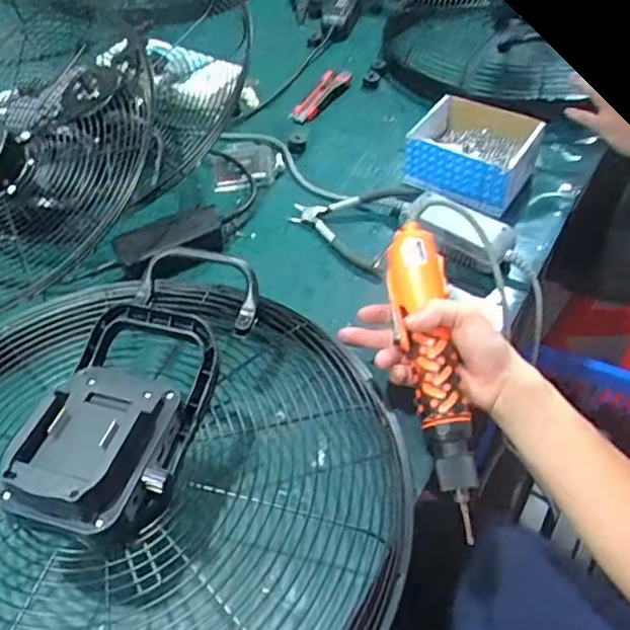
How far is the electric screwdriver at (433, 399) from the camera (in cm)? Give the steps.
Edges: (411, 221), (470, 545)
Physical size across the line of sight ≈ 28.0 cm
Size in pixels = √((470 - 411)² + (545 - 221)²) = 329 px
Focal length ≈ 600 px
Depth = focal length × physical size / size in pixels = 600 × 28.0 / 329 = 51.1 cm
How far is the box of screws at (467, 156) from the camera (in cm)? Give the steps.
Edges: (406, 134), (532, 172)
Physical size across the line of sight ≈ 15.5 cm
Size in pixels = √((532 - 406)² + (172 - 134)²) = 132 px
Depth = focal length × physical size / size in pixels = 600 × 15.5 / 132 = 70.5 cm
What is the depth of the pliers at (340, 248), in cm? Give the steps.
Edges: (290, 217), (381, 264)
Physical size across the line of sight ≈ 11.4 cm
Size in pixels = √((381 - 290)² + (264 - 217)²) = 102 px
Depth = focal length × physical size / size in pixels = 600 × 11.4 / 102 = 67.1 cm
